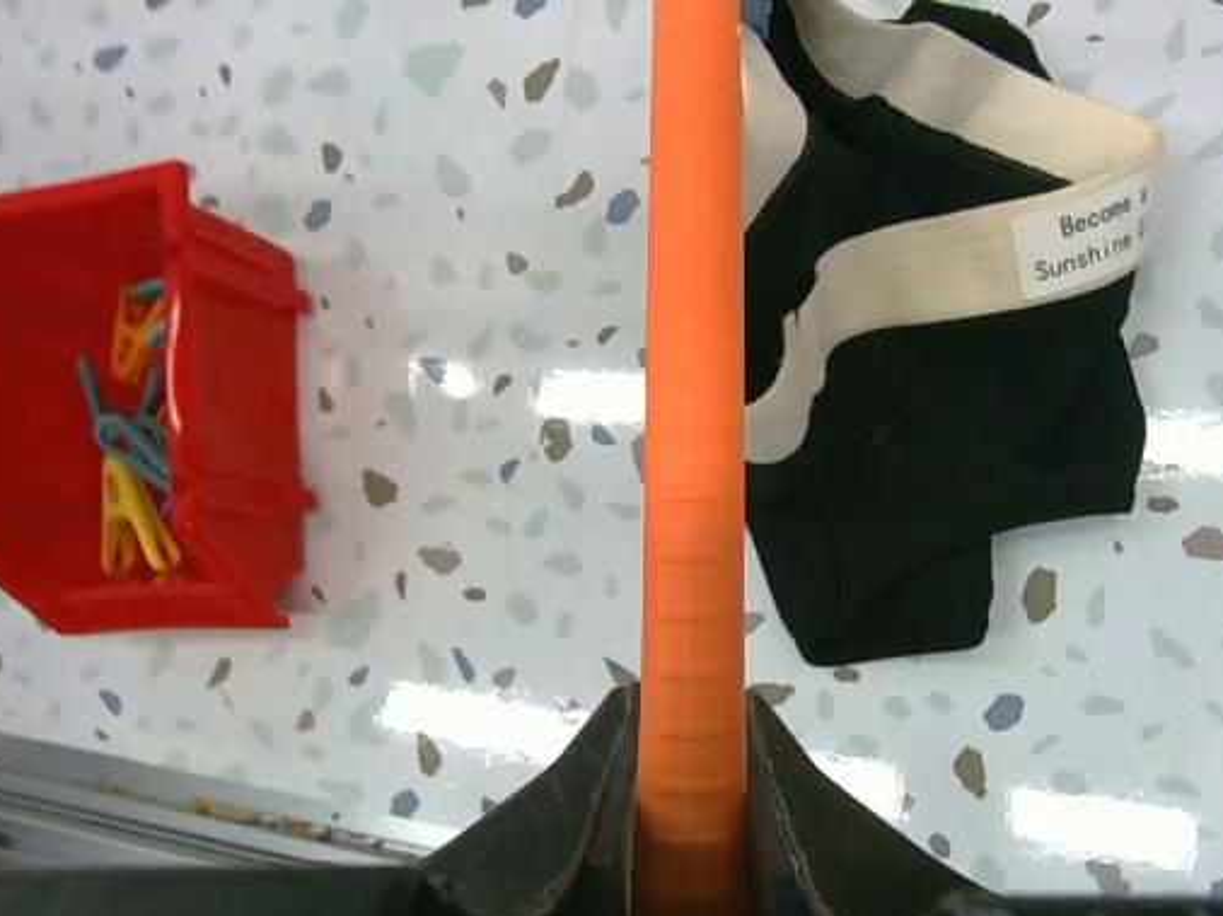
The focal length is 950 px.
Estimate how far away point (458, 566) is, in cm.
41.3
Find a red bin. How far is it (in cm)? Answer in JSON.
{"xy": [37, 259], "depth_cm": 40.1}
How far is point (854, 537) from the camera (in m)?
0.354
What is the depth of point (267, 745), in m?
0.439
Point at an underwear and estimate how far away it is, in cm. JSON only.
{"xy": [946, 206], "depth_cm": 33.9}
